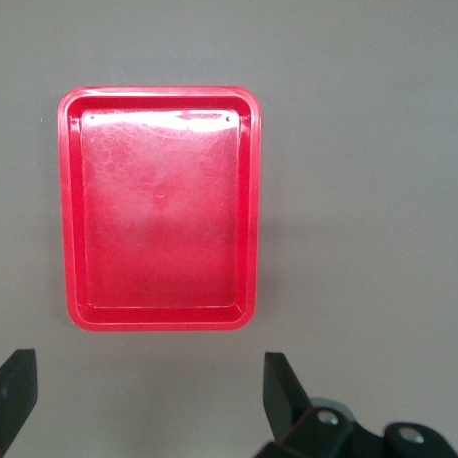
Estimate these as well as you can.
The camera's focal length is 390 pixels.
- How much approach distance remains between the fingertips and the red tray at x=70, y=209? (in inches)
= 14.2
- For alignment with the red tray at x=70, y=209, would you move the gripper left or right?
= left
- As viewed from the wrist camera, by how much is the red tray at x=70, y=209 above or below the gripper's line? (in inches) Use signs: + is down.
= -1.3
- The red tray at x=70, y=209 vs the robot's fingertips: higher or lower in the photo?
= higher
